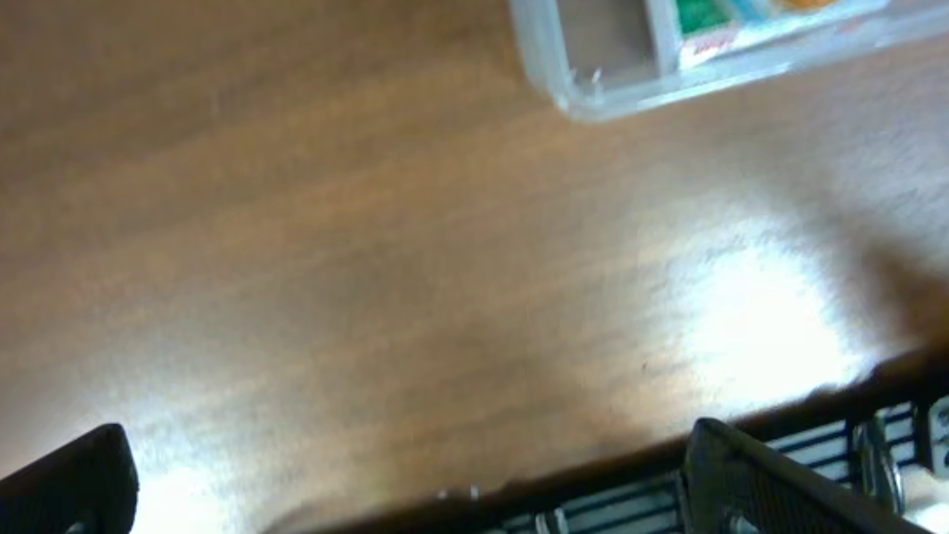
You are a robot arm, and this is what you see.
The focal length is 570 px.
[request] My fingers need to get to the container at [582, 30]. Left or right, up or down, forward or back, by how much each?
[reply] Right 99 mm, then up 42 mm, then forward 287 mm.
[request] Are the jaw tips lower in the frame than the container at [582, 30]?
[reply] Yes.
